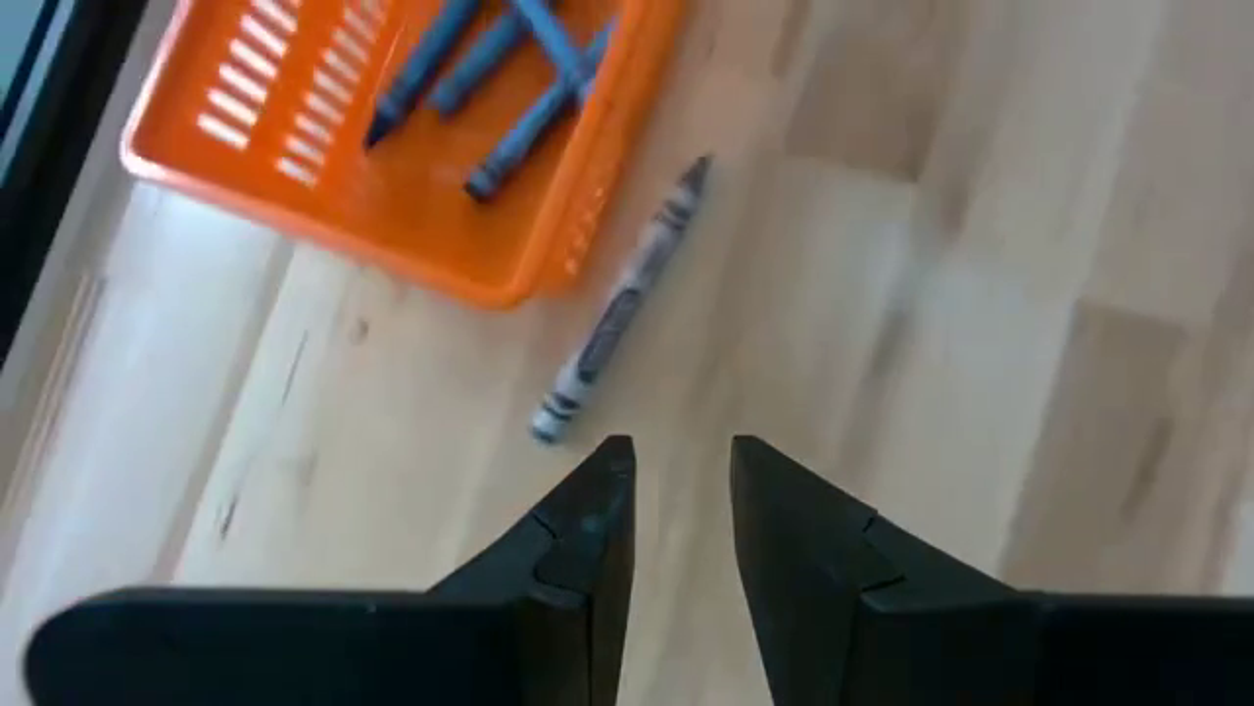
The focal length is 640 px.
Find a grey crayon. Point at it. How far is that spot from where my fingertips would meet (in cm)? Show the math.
Where the fingertips would meet: pixel (689, 469), depth: about 11.0 cm
Grey crayon: pixel (626, 304), depth: about 17.5 cm
Ahead = object depth - fingertip depth = 17.5 - 11.0 = 6.5 cm
Right of the fingertips: about -1.1 cm
Down from the fingertips: about -3.4 cm
Straight-line distance = sqrt(ahead^2 + right^2 + down^2) = sqrt(6.5^2 + (-1.1)^2 + (-3.4)^2) = 7.4 cm
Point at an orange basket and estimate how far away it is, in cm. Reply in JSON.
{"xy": [294, 159], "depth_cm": 18.7}
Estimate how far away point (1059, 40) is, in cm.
16.5
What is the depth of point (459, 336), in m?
0.189
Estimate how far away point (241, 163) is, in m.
0.172
